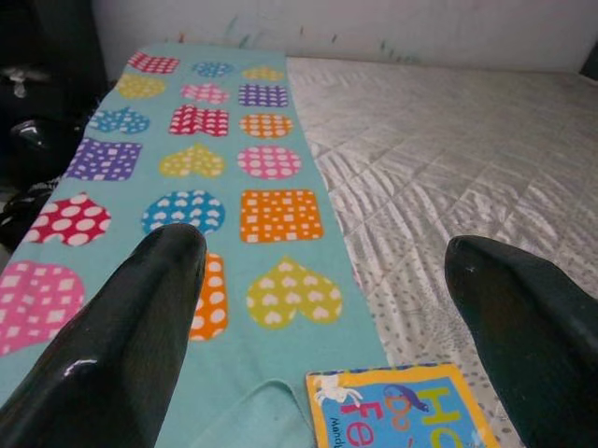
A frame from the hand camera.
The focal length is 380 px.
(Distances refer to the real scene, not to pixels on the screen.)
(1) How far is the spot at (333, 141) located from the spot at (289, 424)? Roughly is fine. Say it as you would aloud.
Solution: Six hundred forty millimetres.
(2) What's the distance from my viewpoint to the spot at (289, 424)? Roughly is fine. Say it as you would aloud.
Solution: Three hundred seventy-one millimetres.
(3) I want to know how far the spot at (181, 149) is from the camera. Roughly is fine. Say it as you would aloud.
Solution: Seven hundred seventy-one millimetres.
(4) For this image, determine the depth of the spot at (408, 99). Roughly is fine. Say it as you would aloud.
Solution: One thousand one hundred thirty-five millimetres.
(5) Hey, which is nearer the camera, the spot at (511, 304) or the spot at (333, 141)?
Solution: The spot at (511, 304).
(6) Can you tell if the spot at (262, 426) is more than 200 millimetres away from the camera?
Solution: Yes.
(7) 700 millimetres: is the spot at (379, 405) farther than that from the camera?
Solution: No.
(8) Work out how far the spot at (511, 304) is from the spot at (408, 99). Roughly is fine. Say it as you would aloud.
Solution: One thousand one hundred sixty-three millimetres.
